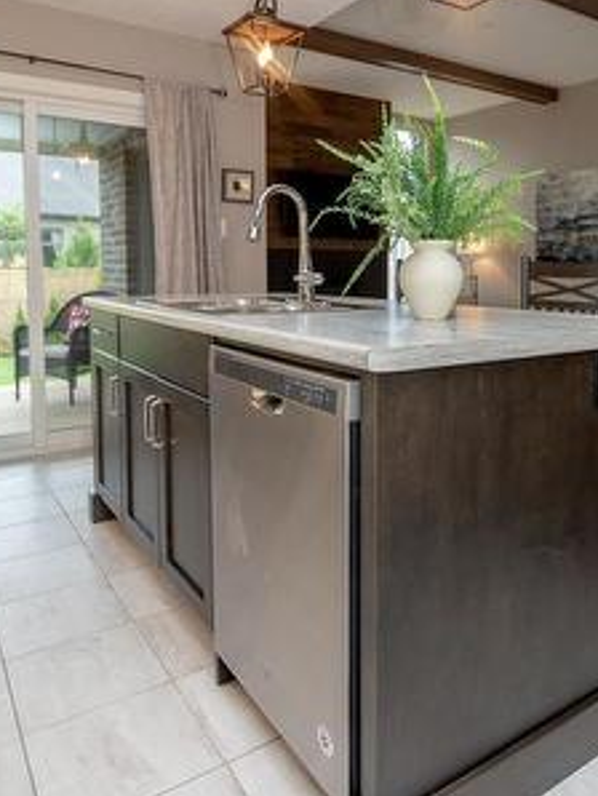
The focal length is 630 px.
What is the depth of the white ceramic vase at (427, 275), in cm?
143.2
